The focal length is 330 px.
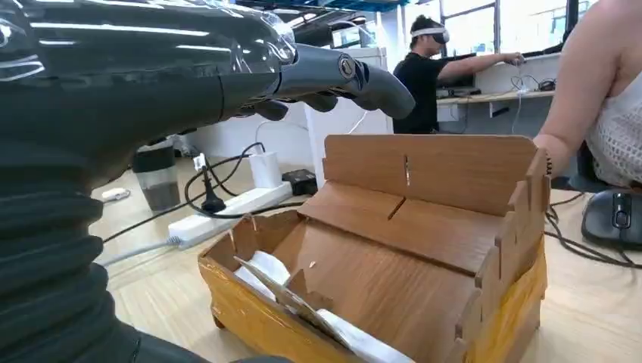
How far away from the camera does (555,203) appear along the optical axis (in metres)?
0.399

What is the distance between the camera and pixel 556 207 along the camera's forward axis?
39.4 cm

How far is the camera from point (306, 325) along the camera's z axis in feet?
0.553

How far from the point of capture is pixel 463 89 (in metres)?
1.936

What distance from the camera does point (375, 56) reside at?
0.579m

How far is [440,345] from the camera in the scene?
0.178 meters

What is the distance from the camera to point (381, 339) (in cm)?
19.4

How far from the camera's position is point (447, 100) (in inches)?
75.37
